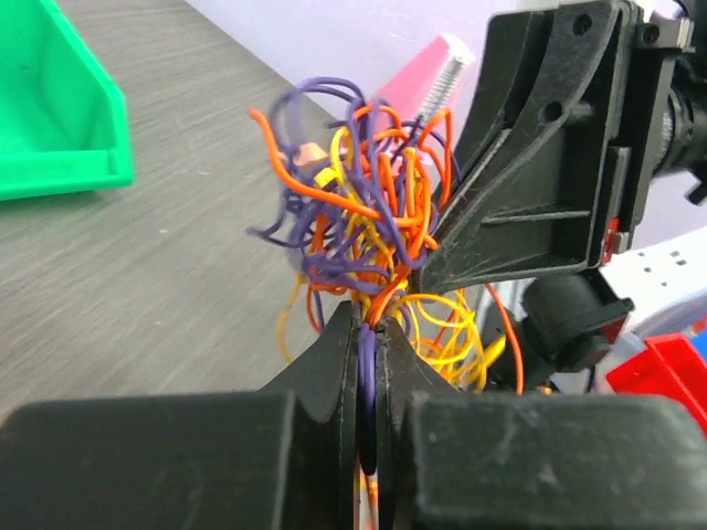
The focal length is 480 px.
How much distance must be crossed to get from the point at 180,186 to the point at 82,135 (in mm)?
87

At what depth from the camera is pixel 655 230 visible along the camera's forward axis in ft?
2.16

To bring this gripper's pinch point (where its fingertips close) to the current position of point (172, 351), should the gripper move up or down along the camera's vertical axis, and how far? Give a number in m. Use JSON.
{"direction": "down", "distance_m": 0.042}

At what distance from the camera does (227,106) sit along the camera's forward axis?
580 millimetres

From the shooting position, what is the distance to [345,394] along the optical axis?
89mm

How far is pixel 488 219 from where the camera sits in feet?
0.56

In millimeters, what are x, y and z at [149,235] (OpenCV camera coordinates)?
(-166, -24, 399)

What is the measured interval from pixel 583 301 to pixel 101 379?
0.37 m

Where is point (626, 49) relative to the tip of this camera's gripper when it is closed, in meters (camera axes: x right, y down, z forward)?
(0.094, -0.097, 0.017)

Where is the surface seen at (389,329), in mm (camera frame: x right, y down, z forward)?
(9, 17, 123)

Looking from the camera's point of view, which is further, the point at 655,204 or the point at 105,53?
the point at 655,204

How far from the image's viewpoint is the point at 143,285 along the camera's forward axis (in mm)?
366

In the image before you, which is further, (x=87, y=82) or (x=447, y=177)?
(x=87, y=82)

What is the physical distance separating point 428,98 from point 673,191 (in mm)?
372

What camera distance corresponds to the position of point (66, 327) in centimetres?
31.7

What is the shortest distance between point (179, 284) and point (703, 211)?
2.176ft

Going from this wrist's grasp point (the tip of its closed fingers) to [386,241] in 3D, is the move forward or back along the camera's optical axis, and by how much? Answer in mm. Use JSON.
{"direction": "back", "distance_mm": 20}

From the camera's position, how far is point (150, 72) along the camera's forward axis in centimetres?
54.7

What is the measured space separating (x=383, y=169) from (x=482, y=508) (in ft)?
0.35

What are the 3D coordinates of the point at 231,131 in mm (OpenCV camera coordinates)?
(-138, -151, 549)

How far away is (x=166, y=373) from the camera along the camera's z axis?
329 mm

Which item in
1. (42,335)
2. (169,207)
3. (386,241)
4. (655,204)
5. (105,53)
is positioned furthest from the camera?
(655,204)

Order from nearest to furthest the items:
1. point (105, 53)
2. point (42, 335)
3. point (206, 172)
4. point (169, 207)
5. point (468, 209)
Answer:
point (468, 209), point (42, 335), point (169, 207), point (206, 172), point (105, 53)

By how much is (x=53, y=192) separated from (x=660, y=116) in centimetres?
37.5

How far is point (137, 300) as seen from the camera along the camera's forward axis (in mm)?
355

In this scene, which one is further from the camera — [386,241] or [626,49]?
[626,49]

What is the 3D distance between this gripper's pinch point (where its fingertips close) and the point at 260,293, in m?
0.28
